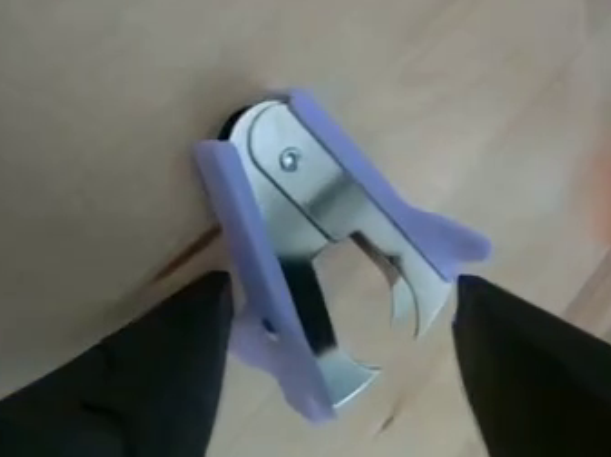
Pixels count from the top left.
**Question:** how much do i slide the jaws over and up or down so they're lined up on the staple remover at 321,243
Reply in plain English.
**Answer:** You'd go 0.003 meters left and 0.013 meters up.

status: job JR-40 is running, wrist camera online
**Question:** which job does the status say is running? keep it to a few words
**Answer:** job JR-40

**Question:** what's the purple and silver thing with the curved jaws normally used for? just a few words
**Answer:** pulling staples out of paper

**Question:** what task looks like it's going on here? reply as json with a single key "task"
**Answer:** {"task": "picking up or placing a staple remover"}

**Question:** what depth is the staple remover at 321,243 at
Reply in plain English.
**Answer:** I'd say 0.102 meters.

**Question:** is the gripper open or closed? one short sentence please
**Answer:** the gripper is open.

